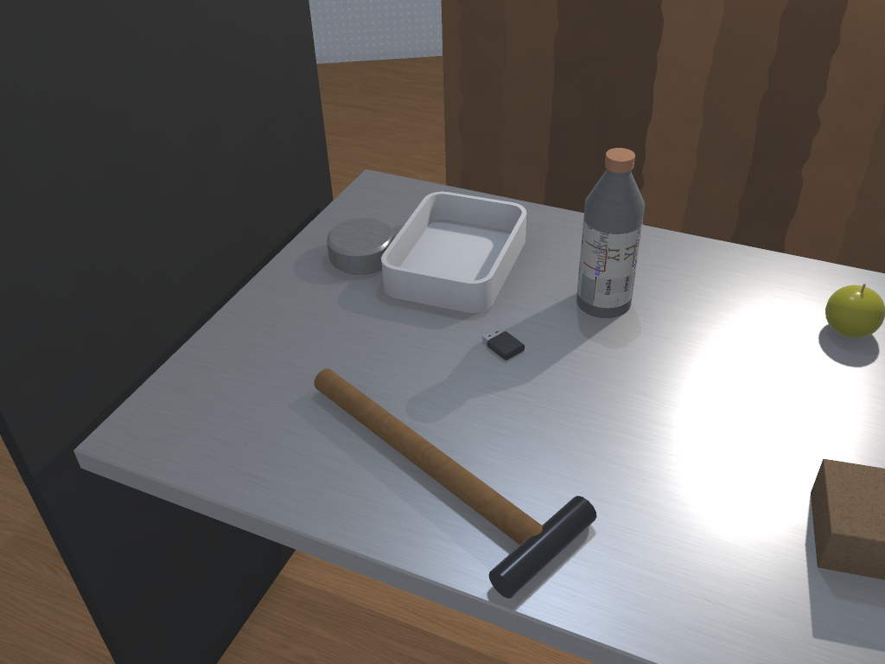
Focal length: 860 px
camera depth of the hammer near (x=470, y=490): 77.0 cm
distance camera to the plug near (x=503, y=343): 94.8 cm
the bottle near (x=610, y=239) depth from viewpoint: 92.5 cm
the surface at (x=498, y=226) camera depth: 113.9 cm
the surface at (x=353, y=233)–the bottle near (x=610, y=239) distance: 33.3 cm
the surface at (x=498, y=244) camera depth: 111.3 cm
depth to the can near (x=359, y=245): 106.2 cm
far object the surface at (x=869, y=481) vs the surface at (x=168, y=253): the surface at (x=168, y=253)
